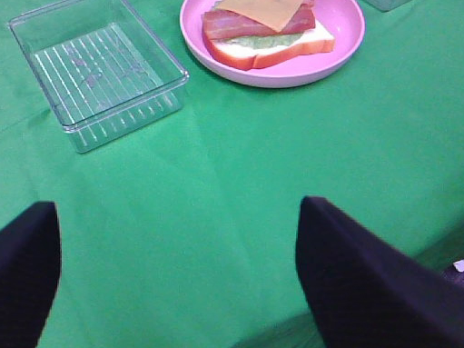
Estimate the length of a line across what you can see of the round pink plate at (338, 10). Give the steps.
Actual size ≈ 20.7 cm
Opposite edges: (181, 25), (364, 25)
Size in pixels = 364 - 181 = 183 px
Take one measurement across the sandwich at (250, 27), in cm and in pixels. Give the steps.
Actual size ≈ 13.0 cm
Opposite edges: (203, 39), (313, 12)
Size in pixels = √((313 - 203)² + (39 - 12)²) = 113 px
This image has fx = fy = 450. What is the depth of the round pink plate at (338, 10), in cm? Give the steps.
Depth = focal length · actual size / size in pixels = 450 · 20.7 / 183 = 50.9 cm
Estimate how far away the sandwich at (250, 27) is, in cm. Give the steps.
Depth = focal length · actual size / size in pixels = 450 · 13.0 / 113 = 51.8 cm
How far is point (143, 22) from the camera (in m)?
0.50
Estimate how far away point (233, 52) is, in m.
0.50
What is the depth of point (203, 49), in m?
0.53
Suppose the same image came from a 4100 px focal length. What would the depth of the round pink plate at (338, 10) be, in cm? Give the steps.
Depth = focal length · actual size / size in pixels = 4100 · 20.7 / 183 = 463.8 cm
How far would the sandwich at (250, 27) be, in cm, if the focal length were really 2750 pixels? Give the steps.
Depth = focal length · actual size / size in pixels = 2750 · 13.0 / 113 = 316.4 cm
